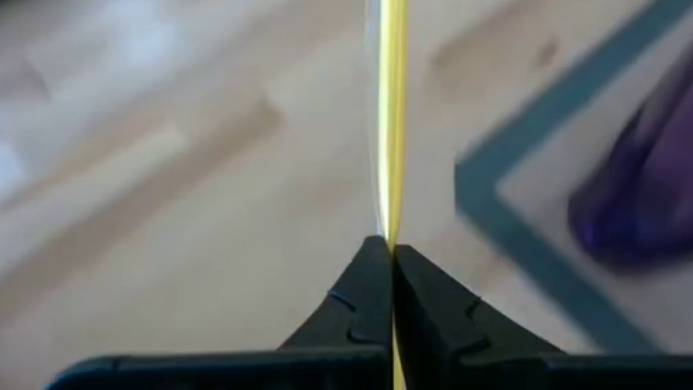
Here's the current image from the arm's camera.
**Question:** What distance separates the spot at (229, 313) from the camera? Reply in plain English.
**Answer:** I'd estimate 8.7 in.

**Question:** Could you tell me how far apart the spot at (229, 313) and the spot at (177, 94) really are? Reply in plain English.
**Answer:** Around 5.4 in, point to point.

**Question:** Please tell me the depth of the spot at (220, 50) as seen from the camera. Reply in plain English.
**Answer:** Close to 11.2 in.

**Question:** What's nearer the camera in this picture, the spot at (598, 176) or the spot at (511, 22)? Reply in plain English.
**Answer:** That would be the spot at (598, 176).

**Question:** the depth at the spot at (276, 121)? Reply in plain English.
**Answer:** 10.4 in from the camera.

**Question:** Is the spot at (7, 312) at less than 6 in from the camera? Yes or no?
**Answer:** No

